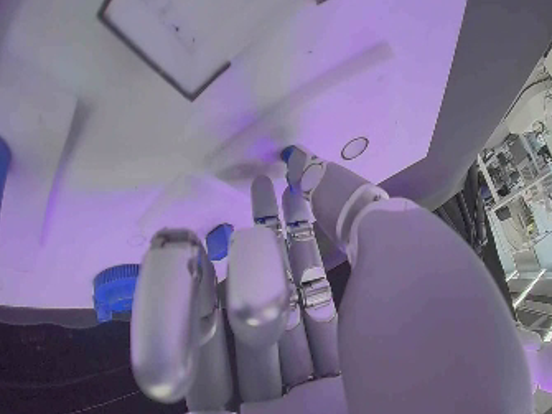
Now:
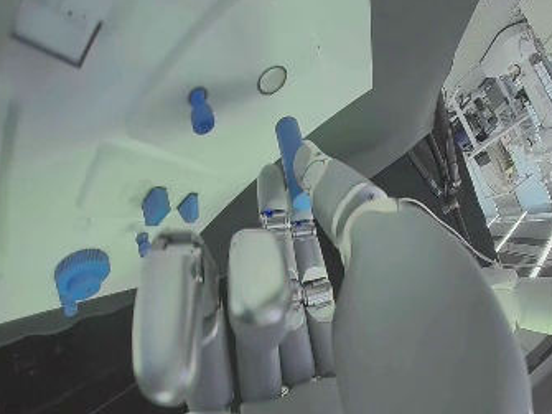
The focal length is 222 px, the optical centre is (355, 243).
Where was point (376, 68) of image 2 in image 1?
[434, 138]
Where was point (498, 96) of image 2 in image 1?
[521, 152]
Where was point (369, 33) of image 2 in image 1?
[437, 113]
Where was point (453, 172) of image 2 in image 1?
[481, 231]
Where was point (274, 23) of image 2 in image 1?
[370, 100]
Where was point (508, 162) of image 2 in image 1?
[529, 219]
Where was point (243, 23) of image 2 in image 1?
[346, 96]
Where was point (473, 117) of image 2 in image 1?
[496, 172]
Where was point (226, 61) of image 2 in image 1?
[322, 126]
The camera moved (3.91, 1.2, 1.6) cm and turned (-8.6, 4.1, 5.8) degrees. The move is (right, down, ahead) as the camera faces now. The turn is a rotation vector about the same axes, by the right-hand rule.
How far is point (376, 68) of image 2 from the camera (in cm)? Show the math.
In image 1: (434, 138)
Lens distortion: too large to triangulate
Depth by eye ≈ 20.2 cm
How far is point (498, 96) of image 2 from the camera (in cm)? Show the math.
In image 1: (521, 152)
Lens distortion: too large to triangulate
Depth by eye ≈ 270.9 cm
